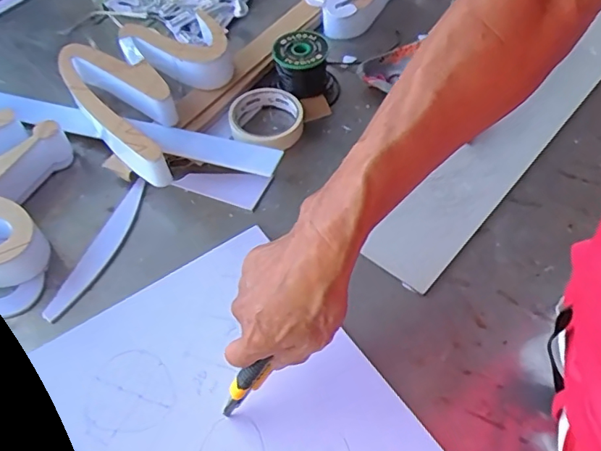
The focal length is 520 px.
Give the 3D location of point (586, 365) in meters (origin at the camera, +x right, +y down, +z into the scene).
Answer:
(0.188, 0.092, 0.345)

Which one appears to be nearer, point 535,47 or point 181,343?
point 535,47

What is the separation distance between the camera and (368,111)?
66.8 cm

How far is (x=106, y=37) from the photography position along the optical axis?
809 millimetres

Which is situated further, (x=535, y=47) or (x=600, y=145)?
(x=600, y=145)

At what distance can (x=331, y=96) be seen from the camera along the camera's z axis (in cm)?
68.0

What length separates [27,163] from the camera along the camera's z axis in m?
0.594

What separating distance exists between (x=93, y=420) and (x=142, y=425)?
4.4 cm

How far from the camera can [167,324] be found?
0.496 m

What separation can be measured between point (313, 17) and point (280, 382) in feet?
1.747

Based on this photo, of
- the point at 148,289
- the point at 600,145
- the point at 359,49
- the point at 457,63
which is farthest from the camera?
the point at 359,49

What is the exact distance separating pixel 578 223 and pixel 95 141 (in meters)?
0.563

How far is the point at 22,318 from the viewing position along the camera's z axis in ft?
1.689

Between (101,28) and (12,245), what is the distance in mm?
440

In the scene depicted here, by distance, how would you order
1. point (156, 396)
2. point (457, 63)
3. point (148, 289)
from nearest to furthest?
point (457, 63)
point (156, 396)
point (148, 289)

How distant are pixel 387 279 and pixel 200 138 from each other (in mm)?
276

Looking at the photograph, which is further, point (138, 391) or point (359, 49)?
point (359, 49)

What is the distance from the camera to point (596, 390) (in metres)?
0.326

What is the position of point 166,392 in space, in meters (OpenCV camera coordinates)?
(-0.118, 0.147, 0.461)

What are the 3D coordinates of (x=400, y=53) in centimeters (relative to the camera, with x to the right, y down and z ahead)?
(13.2, -22.7, 68.9)

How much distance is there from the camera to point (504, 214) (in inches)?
21.95

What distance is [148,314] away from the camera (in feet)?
1.651

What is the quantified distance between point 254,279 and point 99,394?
19.8cm
